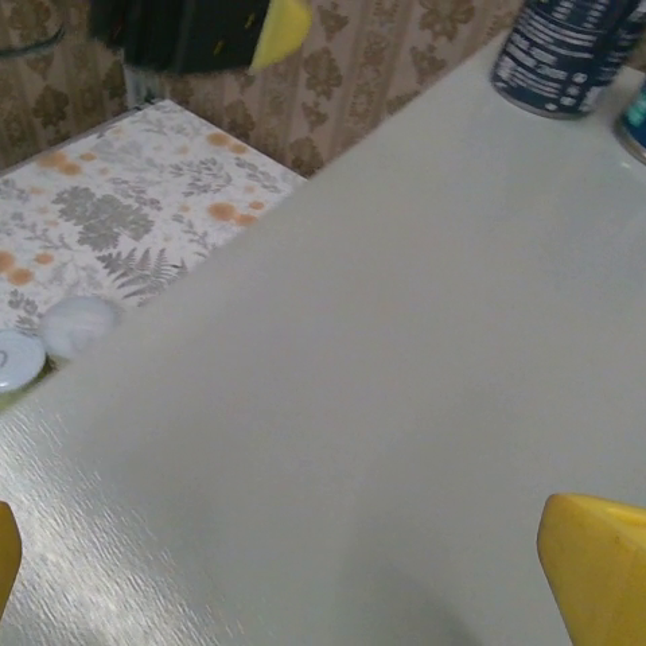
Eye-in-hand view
<question>gripper has to go left to reach the can @ column 567, row 47? (yes/no)</question>
<answer>No</answer>
<question>What forward advance puts the fingertips level with the can @ column 567, row 47?</question>
<answer>10.6 in</answer>
<question>In the gripper's camera frame: up or down to point at the can @ column 567, row 47?</question>
<answer>Up</answer>
